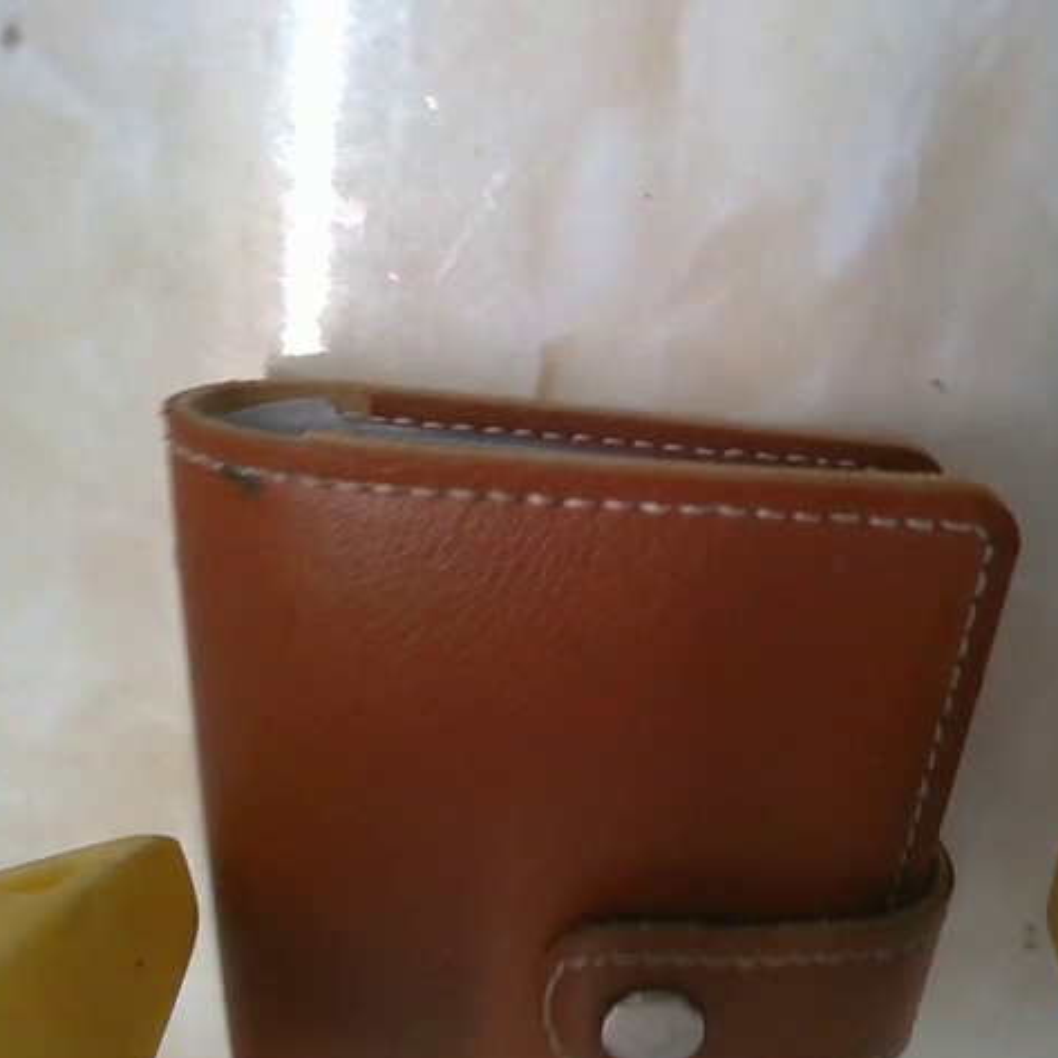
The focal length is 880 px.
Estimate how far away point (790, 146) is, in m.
0.080
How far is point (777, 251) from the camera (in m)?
0.083
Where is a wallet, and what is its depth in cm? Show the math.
Pixel: (584, 703)
Endpoints: (195, 726), (967, 726)
Apparent size = 967 - 195 = 772 px
True size ~ 7.0 cm
Depth = focal length * true size / apparent size = 880 * 7.0 / 772 = 8.0 cm
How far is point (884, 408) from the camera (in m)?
0.087
